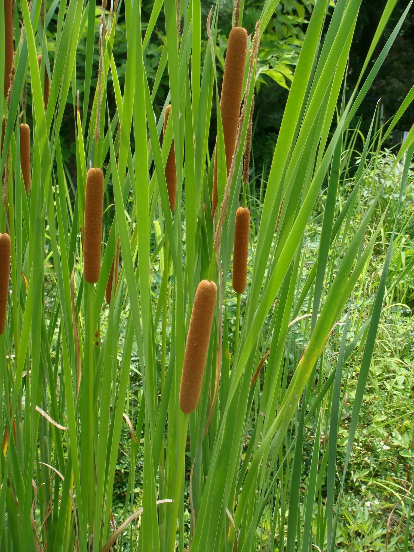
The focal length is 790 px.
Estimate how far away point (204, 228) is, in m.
1.189
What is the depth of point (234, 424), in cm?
112.6
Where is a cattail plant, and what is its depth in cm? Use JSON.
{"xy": [242, 220], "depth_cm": 121.4}
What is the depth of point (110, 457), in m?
1.242
